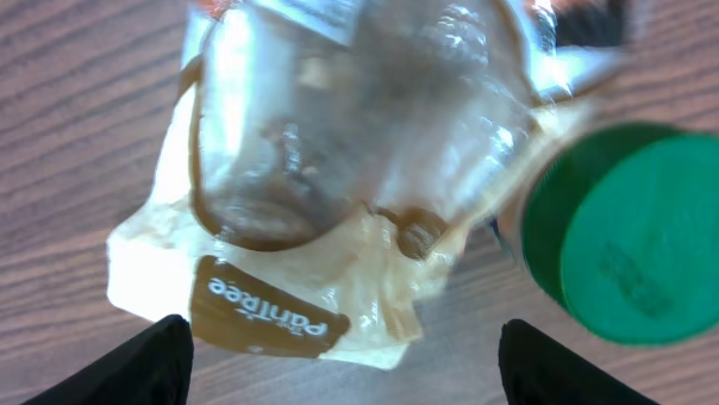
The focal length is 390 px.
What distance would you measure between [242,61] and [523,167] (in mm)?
131

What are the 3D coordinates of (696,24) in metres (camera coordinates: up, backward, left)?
(0.080, -0.172, -0.151)

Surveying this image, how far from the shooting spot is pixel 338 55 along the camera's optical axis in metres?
0.162

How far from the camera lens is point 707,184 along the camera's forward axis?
4.13 inches

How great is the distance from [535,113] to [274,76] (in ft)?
0.382

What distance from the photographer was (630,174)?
103 mm

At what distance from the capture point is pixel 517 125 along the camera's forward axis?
173mm

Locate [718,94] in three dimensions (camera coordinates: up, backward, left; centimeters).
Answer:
(5.1, -18.3, -17.0)

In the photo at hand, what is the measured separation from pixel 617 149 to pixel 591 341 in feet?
0.536

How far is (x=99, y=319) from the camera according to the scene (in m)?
0.196

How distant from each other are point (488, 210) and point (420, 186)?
1.34 inches

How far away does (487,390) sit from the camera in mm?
229

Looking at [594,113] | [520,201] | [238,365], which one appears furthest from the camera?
[238,365]

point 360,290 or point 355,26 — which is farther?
point 360,290

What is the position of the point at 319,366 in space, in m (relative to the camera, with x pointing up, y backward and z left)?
(-0.091, -0.215, 0.022)

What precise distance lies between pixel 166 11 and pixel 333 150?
0.291 feet

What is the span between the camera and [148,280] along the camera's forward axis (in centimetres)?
18.3

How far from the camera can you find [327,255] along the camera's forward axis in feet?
0.592

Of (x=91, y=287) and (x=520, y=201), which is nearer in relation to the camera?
(x=520, y=201)

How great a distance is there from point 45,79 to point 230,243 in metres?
0.103

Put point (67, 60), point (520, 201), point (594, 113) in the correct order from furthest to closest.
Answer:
1. point (594, 113)
2. point (67, 60)
3. point (520, 201)

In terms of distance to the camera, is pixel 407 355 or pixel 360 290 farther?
pixel 407 355

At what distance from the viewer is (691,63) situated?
0.581 feet
